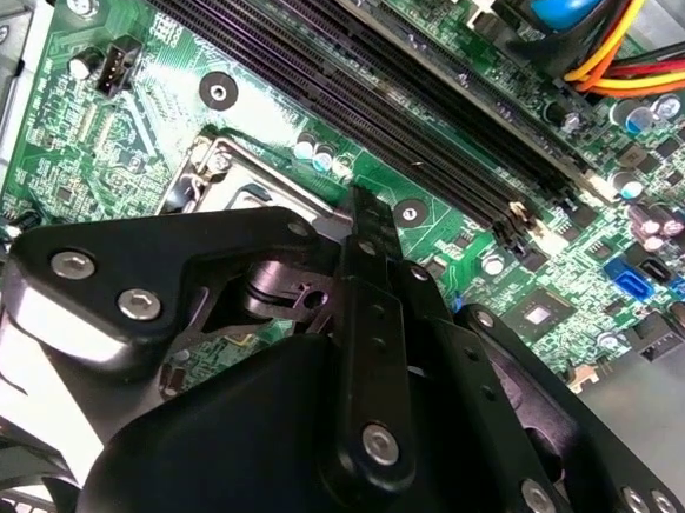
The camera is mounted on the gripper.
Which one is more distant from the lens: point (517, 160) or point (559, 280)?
point (559, 280)
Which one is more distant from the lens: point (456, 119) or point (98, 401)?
point (456, 119)
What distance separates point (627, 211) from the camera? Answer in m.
0.161 meters
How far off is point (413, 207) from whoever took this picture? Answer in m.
0.164 meters
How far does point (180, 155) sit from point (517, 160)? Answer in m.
0.109 meters
